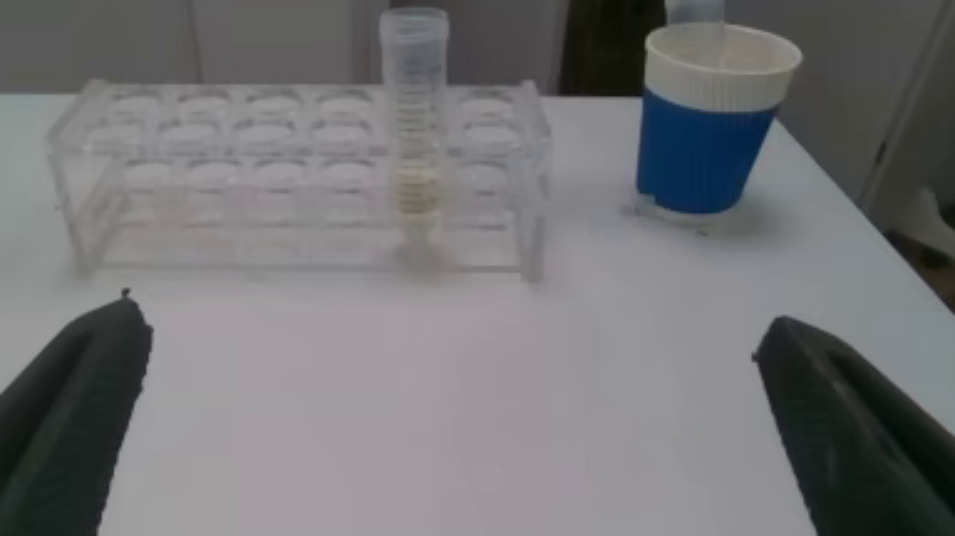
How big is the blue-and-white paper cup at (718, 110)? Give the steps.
Actual size: about 10.3 cm
Opposite edges: (712, 218), (724, 25)
Size in the image = sqrt((724 - 712)^2 + (218 - 25)^2) = 193 px
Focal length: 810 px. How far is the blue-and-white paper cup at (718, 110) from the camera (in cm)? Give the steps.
Distance = focal length * actual size / size in the image = 810 * 10.3 / 193 = 43.2 cm
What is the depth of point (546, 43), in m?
1.190
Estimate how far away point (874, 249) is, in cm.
43.8
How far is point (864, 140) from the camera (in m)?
1.518
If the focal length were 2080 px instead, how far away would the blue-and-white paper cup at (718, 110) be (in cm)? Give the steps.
Distance = focal length * actual size / size in the image = 2080 * 10.3 / 193 = 111.0 cm
